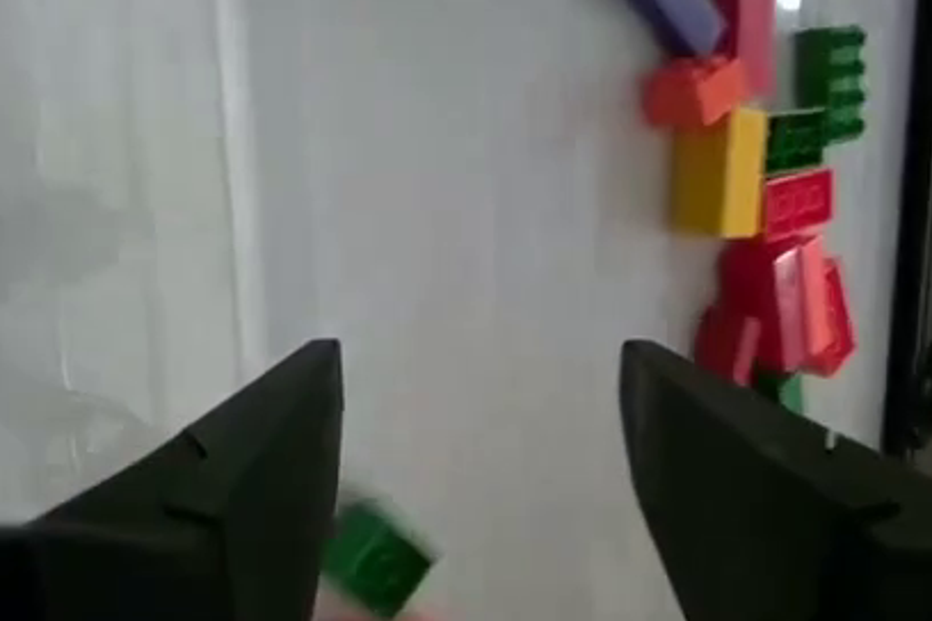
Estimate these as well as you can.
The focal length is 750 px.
Which side of the long red block at <800, 195> would you tap to send it away from the middle of the picture, left or right? -> left
The arm nudges the green block at <378, 565> directly toward the purple block at <668, 1>. In which image direction does the green block at <378, 565> move, left or right? -> right
Keeping the green block at <378, 565> visible while masking the long yellow plastic brick at <718, 165>, from which side of the image should a card slide in: right or left? -> right
Suppose the gripper picks items starting from the bottom of the frame and working up. Which of the purple block at <668, 1> or the long yellow plastic brick at <718, 165> does it pick first? -> the long yellow plastic brick
